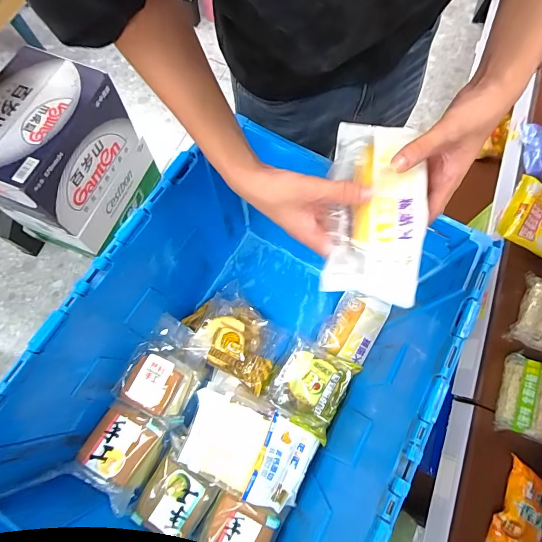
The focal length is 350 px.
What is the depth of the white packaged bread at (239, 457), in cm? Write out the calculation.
Endpoints: (188, 428), (304, 478)
Physical size ≈ 19.0 cm
Size in pixels = √((304 - 188)² + (478 - 428)²) = 126 px
Distance from the camera = focal length · physical size / size in pixels = 350 · 19.0 / 126 = 52.8 cm
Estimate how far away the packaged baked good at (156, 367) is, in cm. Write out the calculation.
Endpoints: (189, 327), (142, 411)
Physical size ≈ 15.6 cm
Size in pixels = √((189 - 142)² + (411 - 327)²) = 96 px
Distance from the camera = focal length · physical size / size in pixels = 350 · 15.6 / 96 = 56.9 cm
